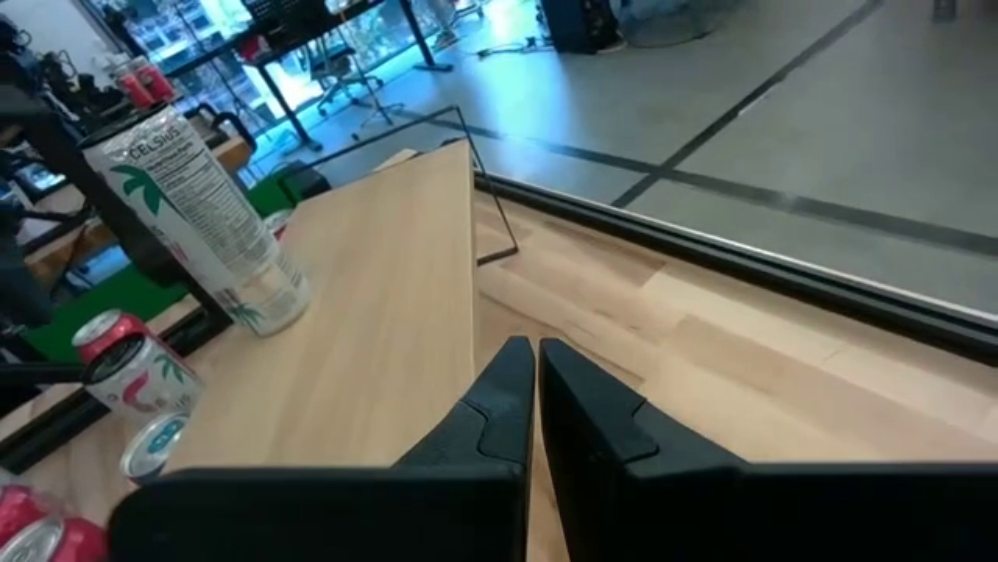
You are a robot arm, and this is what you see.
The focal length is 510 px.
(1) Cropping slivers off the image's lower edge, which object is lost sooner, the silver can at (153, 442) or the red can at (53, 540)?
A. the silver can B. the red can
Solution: B.
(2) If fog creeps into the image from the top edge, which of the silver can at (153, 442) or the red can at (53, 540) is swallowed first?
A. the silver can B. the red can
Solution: A.
